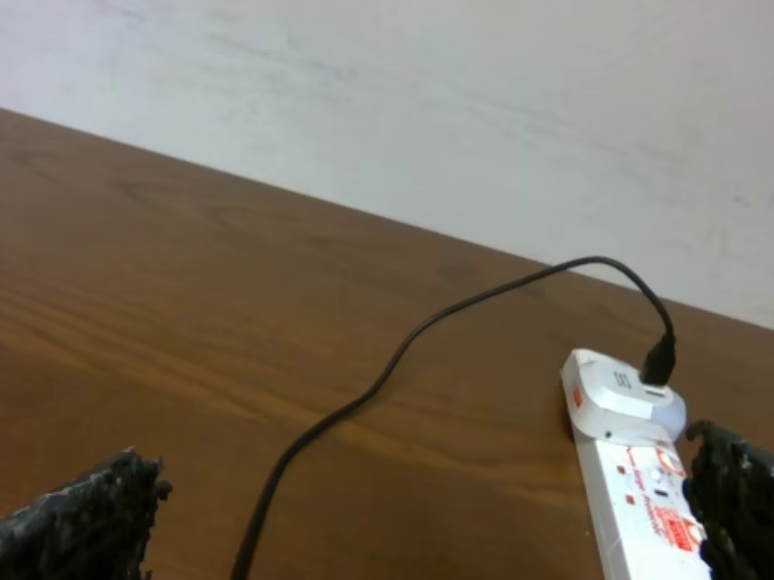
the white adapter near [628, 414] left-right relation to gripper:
right
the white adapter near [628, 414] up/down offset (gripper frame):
0.131 m down
